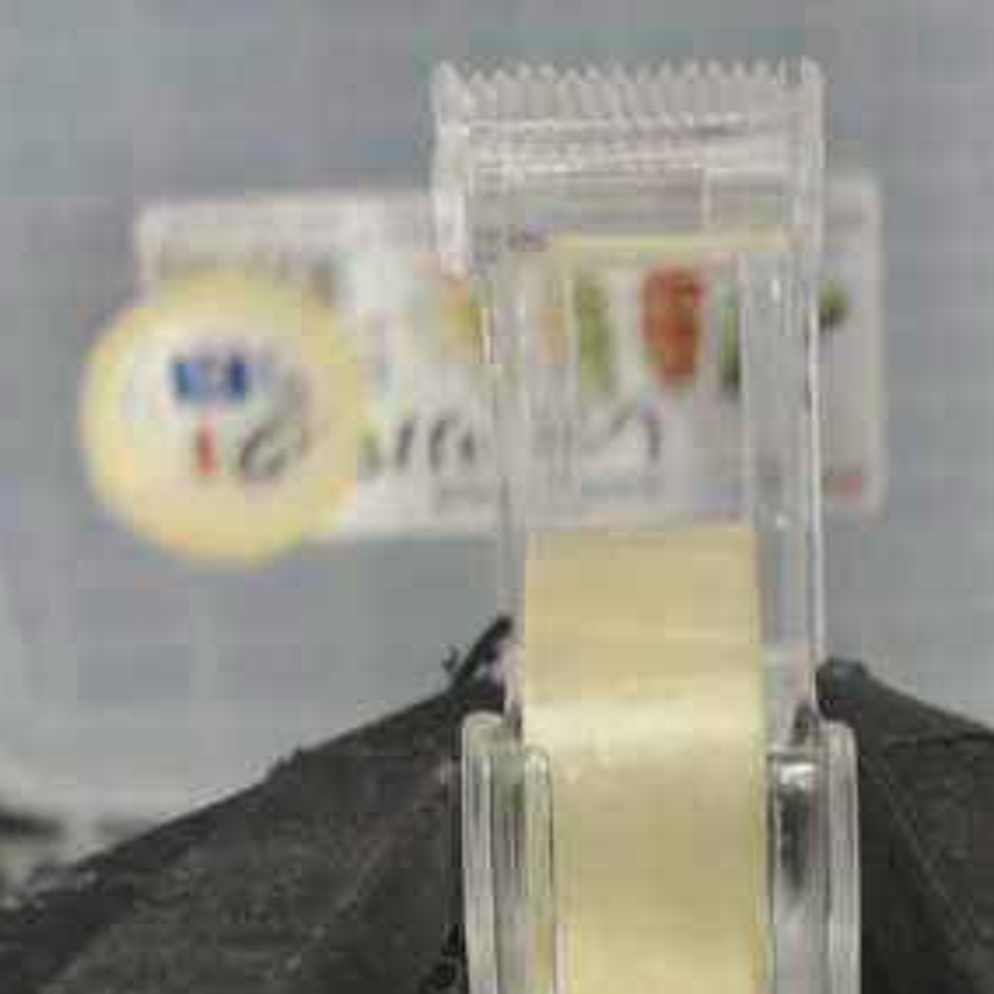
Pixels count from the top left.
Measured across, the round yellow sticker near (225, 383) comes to 4 cm.
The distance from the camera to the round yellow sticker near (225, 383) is 35 cm.
